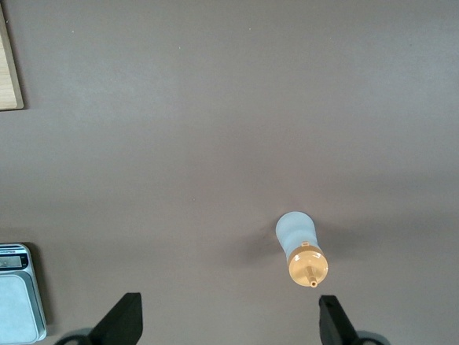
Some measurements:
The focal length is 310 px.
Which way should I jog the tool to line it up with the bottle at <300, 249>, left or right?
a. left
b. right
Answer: b. right
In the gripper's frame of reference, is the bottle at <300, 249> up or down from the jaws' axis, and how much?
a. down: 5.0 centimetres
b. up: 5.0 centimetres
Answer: a. down: 5.0 centimetres
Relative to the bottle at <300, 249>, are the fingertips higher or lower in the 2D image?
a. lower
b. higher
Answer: a. lower
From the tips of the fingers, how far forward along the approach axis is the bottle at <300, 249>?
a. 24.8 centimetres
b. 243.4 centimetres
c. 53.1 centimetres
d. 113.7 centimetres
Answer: a. 24.8 centimetres
